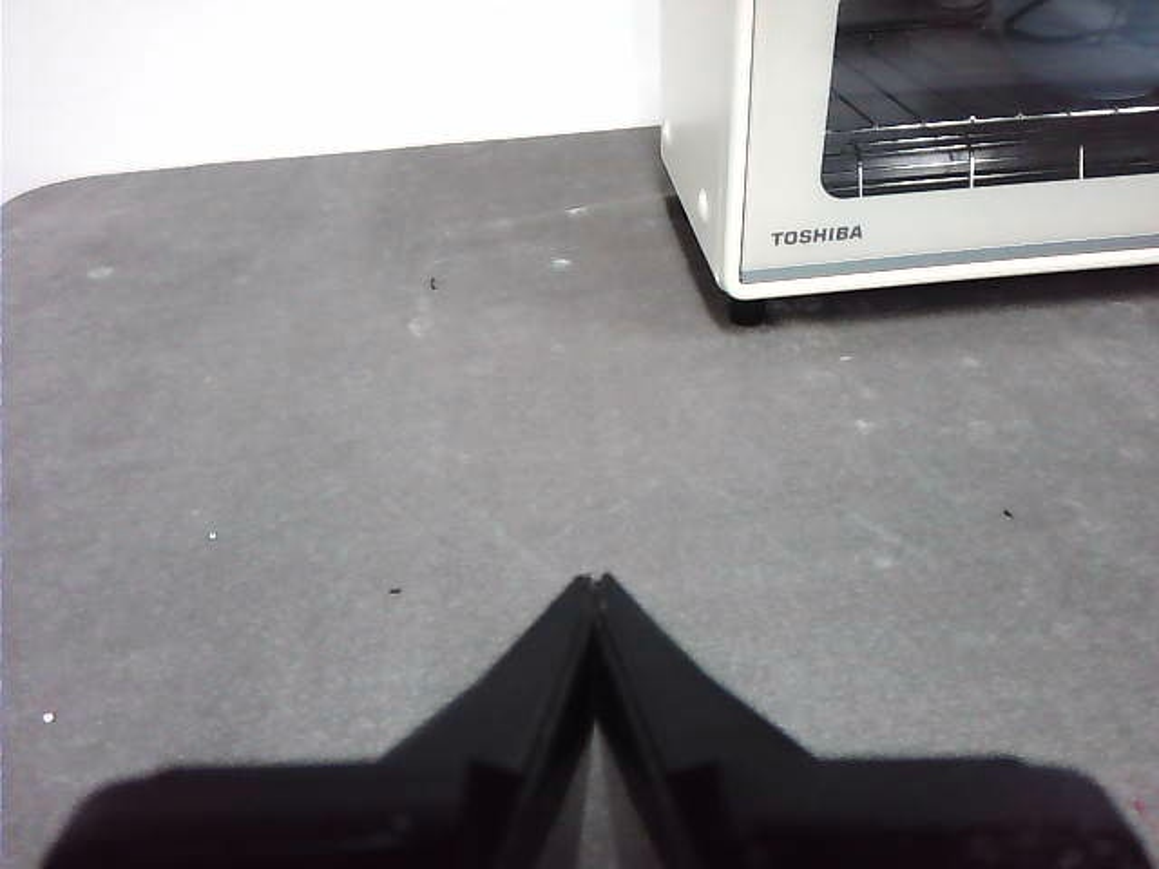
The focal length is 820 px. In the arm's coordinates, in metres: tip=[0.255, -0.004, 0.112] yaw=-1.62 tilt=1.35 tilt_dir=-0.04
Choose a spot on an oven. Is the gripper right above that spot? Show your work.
Oven: pixel (906, 136)
Going straight down, the gripper lands: below the picture
Offset right in the picture ≈ 0.135 m
Offset up in the picture ≈ 0.271 m
Picture right, in the arm's axes = (cos(yaw), sin(yaw)) = (cos(-1.62), sin(-1.62)) = (-0.049, -0.999)
Picture up, in the arm's axes = (-sin(yaw), cos(yaw)) = (0.999, -0.049)
Move = offset right × picture right + offset up × picture up = 0.135 × (-0.049, -0.999) + 0.271 × (0.999, -0.049) = (0.264, -0.148) m
Target = tip + move = (0.255, -0.004) + (0.264, -0.148) = (0.519, -0.152) m
Length of the move = √(0.264² + (-0.148)²) = 0.303 m
Lined up (within 0.02 m)? 0.303 ≥ 0.02, so no
